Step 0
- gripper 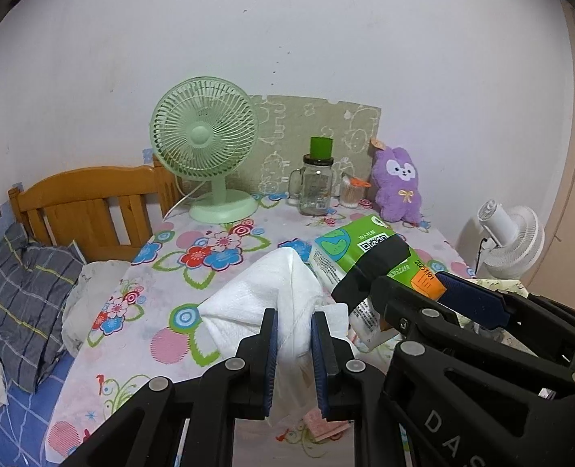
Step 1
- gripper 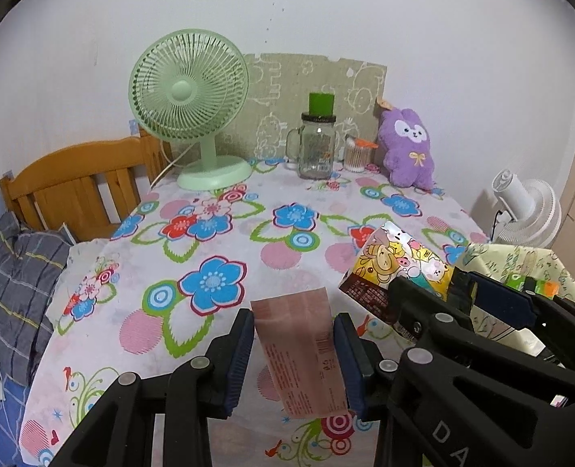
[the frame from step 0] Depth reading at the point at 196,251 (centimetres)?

About 46.2 centimeters.

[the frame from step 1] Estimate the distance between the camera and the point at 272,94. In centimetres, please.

About 55.2 centimeters.

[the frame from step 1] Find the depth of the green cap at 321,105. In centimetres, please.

About 45.1 centimeters.

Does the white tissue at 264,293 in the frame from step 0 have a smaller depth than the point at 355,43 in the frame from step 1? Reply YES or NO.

YES.

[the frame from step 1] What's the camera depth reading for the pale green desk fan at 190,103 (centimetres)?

About 35.0 centimeters.

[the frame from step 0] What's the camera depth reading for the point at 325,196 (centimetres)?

About 58.7 centimeters.

